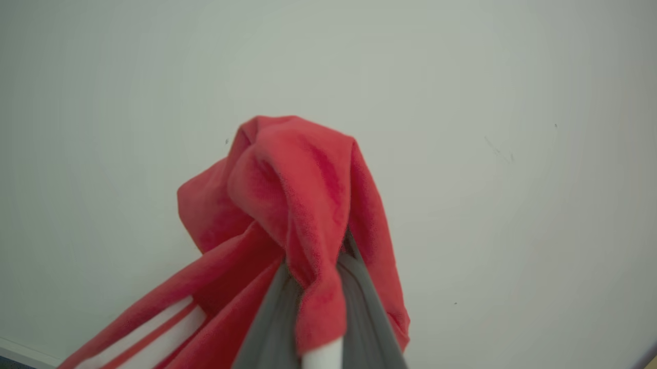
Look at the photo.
Pick the nearer of the surface at (596, 226) and the surface at (268, 101). Reply in plain English. Answer: That would be the surface at (268, 101).
Could you estimate how far the surface at (338, 83) is from the camera? Reply in plain English. Answer: About 36.2 cm from the camera.
Tell me the distance between the surface at (268, 101) and the surface at (442, 143). Reply in plain English. Answer: About 28.0 cm apart.
Q: distance between the surface at (596, 226) and the surface at (461, 194)? Reply in plain English. Answer: approx 27.9 cm
Find the distance between the surface at (161, 231) and the camera. Reply in plain English. Answer: The depth is 39.2 cm.
The surface at (461, 194): more than 33 cm from the lens or not? Answer: yes
